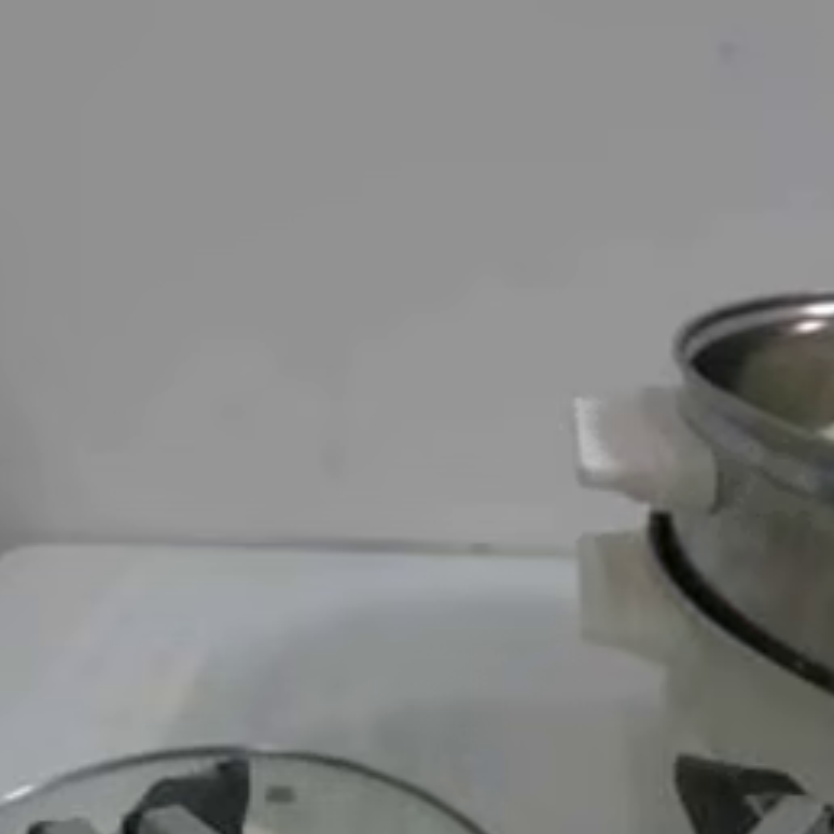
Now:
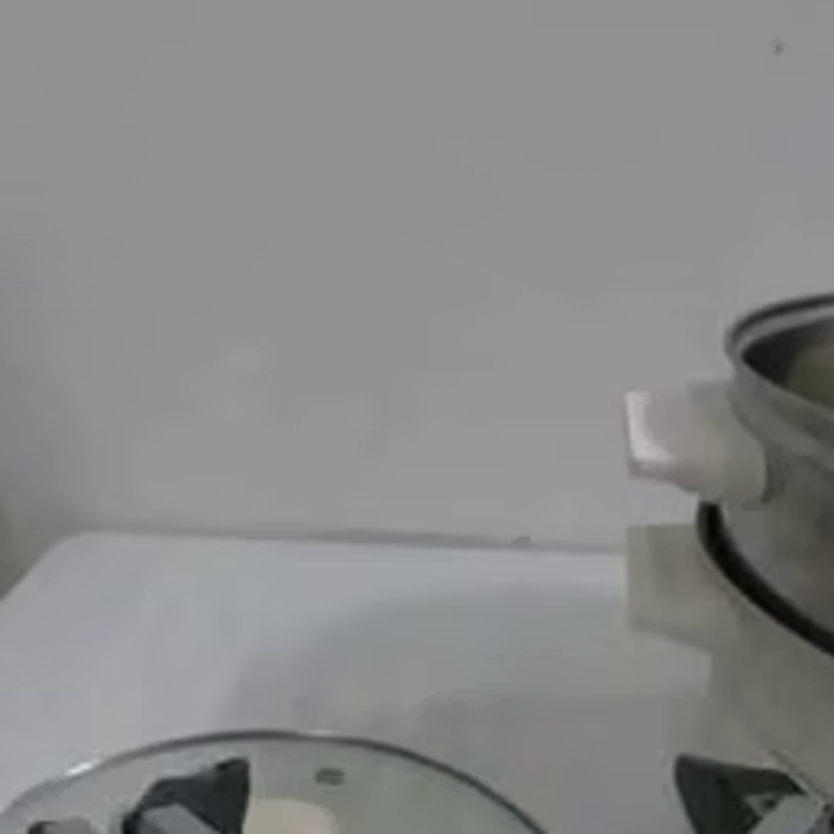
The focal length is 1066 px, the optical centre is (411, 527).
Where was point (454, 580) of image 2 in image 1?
[409, 587]
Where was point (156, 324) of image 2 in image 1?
[103, 330]
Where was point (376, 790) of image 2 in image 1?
[328, 808]
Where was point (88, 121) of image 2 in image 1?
[29, 122]
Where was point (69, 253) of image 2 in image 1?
[11, 258]
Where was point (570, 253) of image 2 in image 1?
[522, 256]
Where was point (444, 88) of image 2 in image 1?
[393, 89]
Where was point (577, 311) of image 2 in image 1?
[530, 314]
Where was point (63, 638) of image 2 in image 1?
[8, 653]
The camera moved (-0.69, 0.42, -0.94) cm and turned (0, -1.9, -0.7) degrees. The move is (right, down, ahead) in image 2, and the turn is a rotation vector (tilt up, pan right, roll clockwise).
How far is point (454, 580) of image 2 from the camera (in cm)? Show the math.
Match in image 1: (409, 587)
Lens distortion: small
Without the rotation = (409, 587) rotated by (0, 1.9, 0.7) degrees = (444, 587)
Disparity in x = 444 − 454 = -10 px
Pixels from centre = 444 − 411 = 33 px
Depth = (focal length × move right − pixels from centre × move ahead) / disparity = (1066 × (-0.69) − 33 × (-0.94)) / (-10) = (-735.54 − (-31.02)) / (-10) = -704.52 / (-10) = 70.5 cm
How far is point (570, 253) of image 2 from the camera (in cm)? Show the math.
Match in image 1: (522, 256)
Lens distortion: small
Without the rotation = (522, 256) rotated by (0, 1.9, 0.7) degrees = (561, 256)
Disparity in x = 561 − 570 = -9 px, too small to triangulate
Depth by eye ≈ 66.6 cm
